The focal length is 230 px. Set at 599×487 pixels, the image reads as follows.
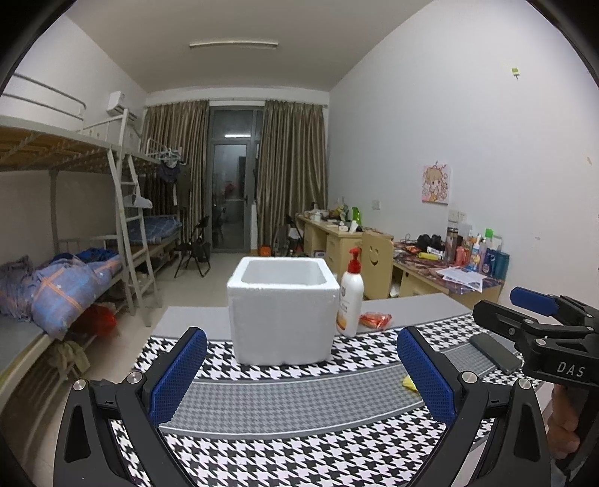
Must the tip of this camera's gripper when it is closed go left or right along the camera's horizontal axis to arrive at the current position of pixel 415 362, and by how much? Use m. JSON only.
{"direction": "right", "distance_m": 0.051}

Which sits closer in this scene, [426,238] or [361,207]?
[426,238]

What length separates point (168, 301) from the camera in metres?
2.032

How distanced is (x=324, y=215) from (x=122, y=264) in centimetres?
242.6

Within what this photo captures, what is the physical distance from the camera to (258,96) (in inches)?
125.44

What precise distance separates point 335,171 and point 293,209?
96.1 centimetres

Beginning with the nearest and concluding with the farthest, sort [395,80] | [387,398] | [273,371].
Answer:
1. [387,398]
2. [273,371]
3. [395,80]

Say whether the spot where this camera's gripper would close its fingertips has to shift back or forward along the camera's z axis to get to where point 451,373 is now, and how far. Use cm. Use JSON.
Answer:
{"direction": "back", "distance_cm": 6.4}

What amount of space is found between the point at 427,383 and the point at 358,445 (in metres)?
0.246

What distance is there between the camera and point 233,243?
393.8 cm

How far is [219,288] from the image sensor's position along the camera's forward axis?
2.477 meters

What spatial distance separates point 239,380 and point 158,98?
460.2cm

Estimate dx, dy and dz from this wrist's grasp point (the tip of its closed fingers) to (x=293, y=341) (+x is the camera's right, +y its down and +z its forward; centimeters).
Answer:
(-1.3, 10.1, 24.1)

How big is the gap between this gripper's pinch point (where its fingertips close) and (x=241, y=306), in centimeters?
23.5

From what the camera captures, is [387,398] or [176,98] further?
[176,98]

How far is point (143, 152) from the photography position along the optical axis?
2.943 m

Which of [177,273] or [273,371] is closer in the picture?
[273,371]

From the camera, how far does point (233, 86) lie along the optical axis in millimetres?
3056

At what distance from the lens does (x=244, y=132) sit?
345.8 cm

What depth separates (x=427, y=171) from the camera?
151.8cm

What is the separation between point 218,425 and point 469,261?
1.399 meters

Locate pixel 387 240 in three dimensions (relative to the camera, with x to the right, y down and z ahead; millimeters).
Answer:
(469, -108, 1190)

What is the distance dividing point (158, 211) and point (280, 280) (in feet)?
12.226

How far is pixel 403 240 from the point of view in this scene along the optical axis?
6.235 feet

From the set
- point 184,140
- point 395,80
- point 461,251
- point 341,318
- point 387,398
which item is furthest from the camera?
point 184,140

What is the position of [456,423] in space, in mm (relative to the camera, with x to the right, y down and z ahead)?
(47, 49, 44)

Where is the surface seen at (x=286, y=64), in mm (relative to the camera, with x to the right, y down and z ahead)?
(-216, -2892, 2485)
